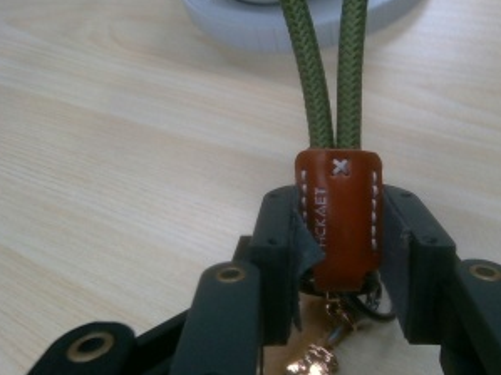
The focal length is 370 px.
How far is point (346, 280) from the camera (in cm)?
8.4
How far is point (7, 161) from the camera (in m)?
0.190
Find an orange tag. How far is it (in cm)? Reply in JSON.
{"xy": [337, 173], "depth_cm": 8.0}
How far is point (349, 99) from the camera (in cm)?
8.2
